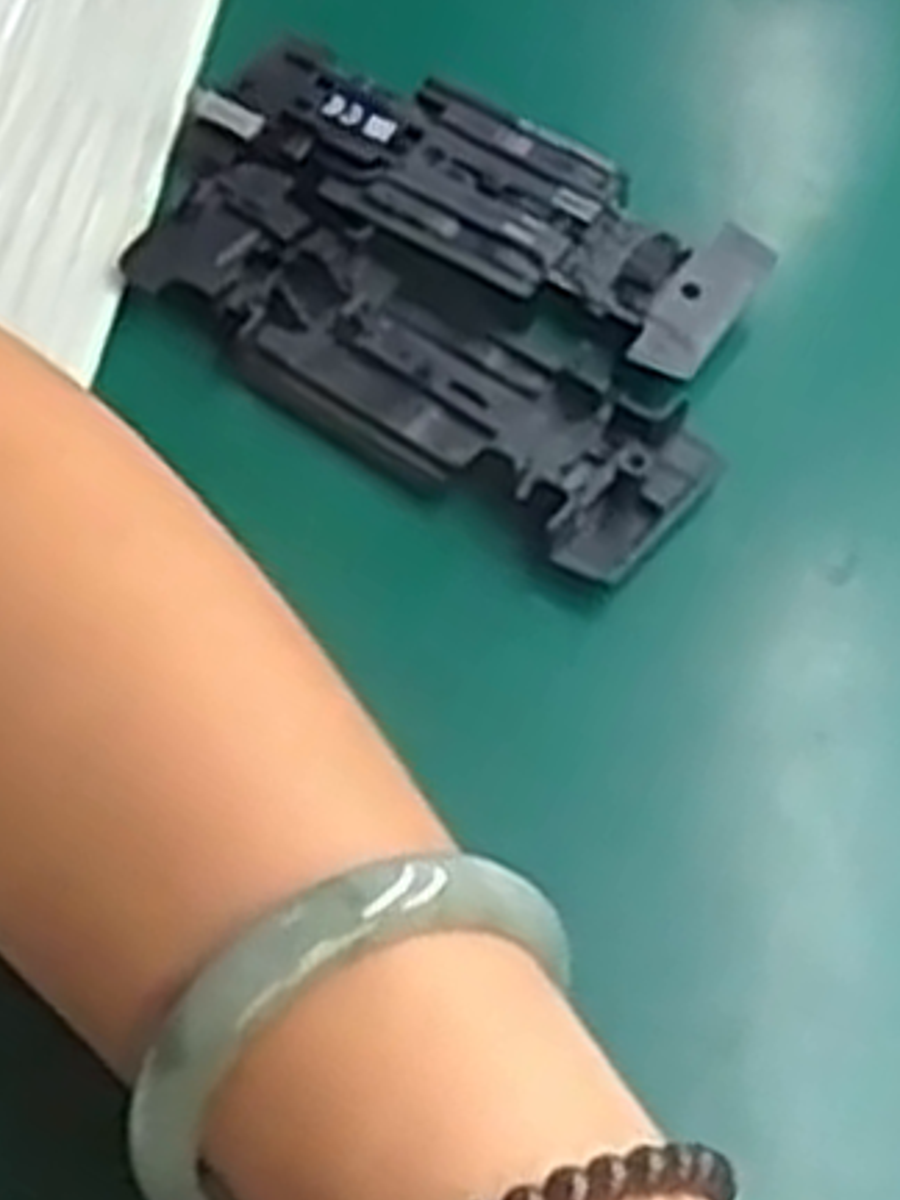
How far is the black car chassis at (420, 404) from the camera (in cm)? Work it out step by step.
Edge pixels: (156, 219), (672, 532)
Physical size ≈ 12.4 cm
Apparent size = √((672 - 156)² + (532 - 219)²) = 604 px
Focal length ≈ 2110 px
Depth = focal length · physical size / apparent size = 2110 · 12.4 / 604 = 43.3 cm
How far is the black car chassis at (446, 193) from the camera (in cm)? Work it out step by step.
Edge pixels: (238, 76), (735, 326)
Physical size ≈ 12.1 cm
Apparent size = √((735 - 238)² + (326 - 76)²) = 556 px
Depth = focal length · physical size / apparent size = 2110 · 12.1 / 556 = 45.9 cm
